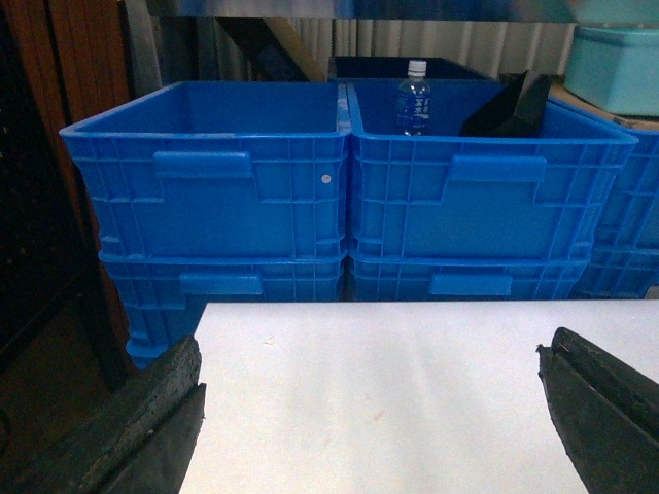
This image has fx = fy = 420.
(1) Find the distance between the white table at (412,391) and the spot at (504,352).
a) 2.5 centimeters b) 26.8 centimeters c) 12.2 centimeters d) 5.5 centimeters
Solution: c) 12.2 centimeters
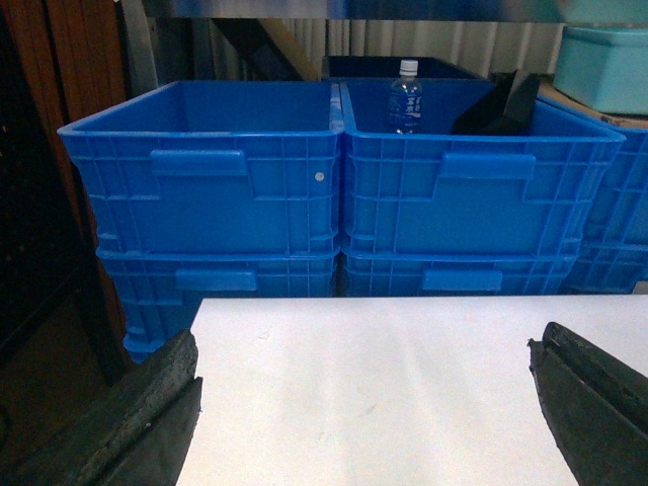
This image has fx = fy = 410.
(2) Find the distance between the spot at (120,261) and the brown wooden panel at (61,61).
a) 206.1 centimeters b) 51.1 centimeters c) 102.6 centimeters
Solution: b) 51.1 centimeters
